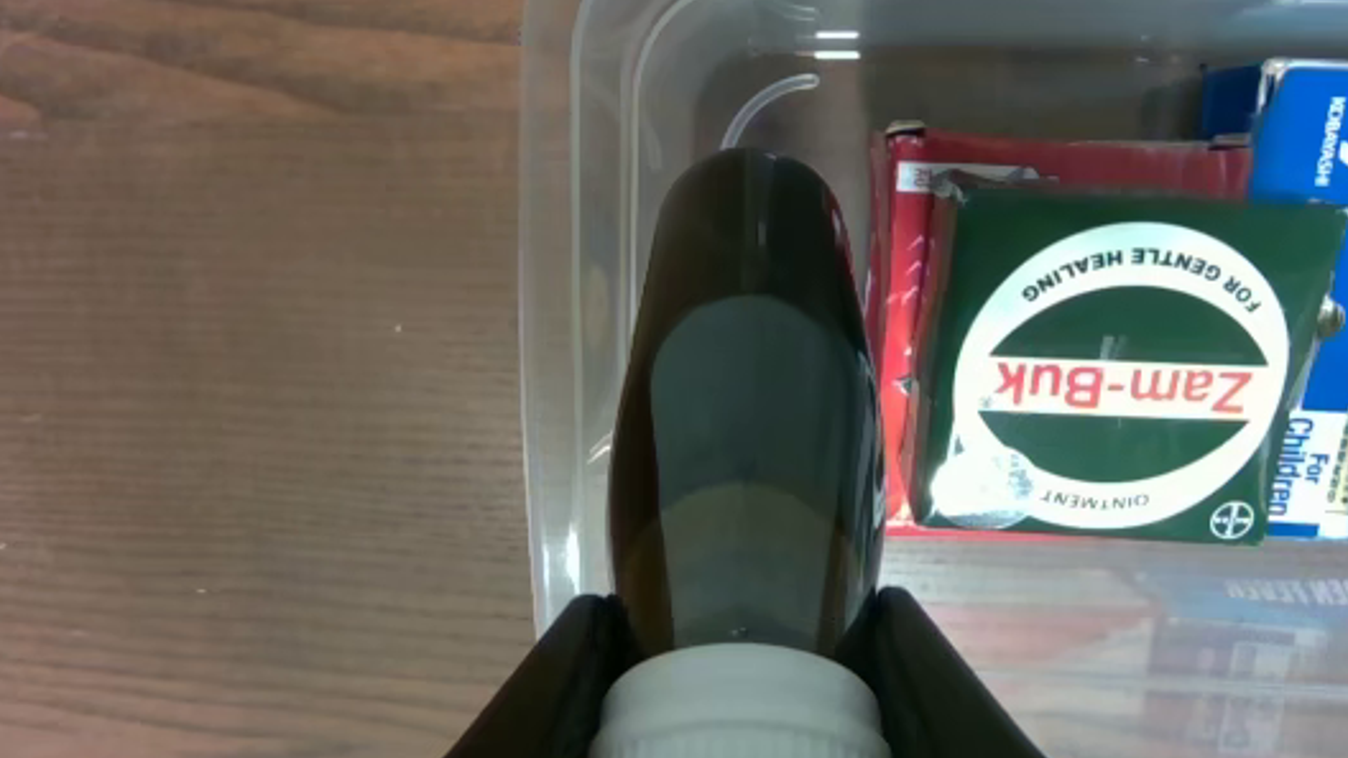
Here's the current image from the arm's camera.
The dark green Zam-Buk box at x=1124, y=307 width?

Approximately 2.5 in.

